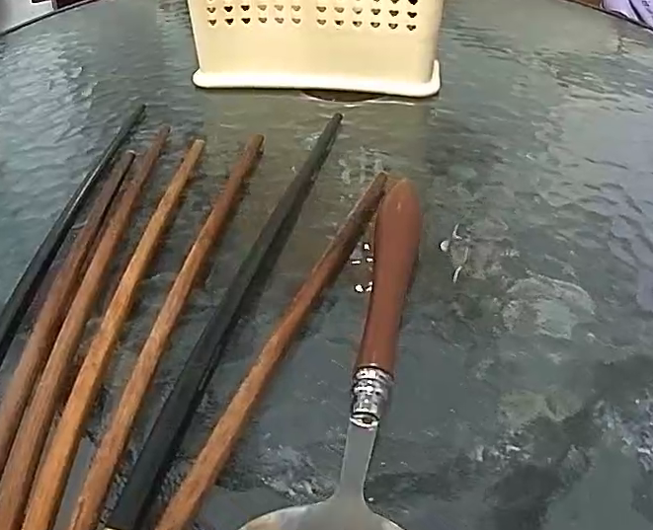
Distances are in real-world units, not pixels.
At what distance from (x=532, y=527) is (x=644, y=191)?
0.620ft

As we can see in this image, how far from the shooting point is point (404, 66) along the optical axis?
1.020 ft

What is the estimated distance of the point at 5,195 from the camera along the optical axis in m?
0.256

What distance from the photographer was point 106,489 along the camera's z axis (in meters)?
0.132

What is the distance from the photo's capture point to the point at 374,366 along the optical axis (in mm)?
165

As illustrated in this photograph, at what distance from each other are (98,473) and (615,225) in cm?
21.1

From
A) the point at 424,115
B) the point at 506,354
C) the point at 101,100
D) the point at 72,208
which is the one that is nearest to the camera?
the point at 506,354

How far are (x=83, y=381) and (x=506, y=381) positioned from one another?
0.388 ft

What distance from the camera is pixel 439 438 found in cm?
15.0

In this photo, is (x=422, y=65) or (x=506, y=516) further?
(x=422, y=65)

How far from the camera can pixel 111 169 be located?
266mm

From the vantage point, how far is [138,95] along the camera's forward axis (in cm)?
33.6

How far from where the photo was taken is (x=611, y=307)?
0.191 meters

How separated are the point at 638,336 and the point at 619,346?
1.1 centimetres

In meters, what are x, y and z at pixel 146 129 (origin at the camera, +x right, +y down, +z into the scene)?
(-0.090, -0.072, 0.297)

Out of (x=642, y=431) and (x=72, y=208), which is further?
(x=72, y=208)

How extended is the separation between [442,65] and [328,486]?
0.301 m

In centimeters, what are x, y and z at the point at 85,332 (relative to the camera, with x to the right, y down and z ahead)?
(-7.4, 1.8, 17.6)

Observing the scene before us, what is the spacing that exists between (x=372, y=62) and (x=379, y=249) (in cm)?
15.1

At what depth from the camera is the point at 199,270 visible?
199 millimetres

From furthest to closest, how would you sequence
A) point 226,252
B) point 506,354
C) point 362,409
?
1. point 226,252
2. point 506,354
3. point 362,409

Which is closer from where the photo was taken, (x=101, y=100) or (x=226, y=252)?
(x=226, y=252)

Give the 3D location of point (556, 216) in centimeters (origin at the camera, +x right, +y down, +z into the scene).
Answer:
(9.2, -2.2, 23.4)
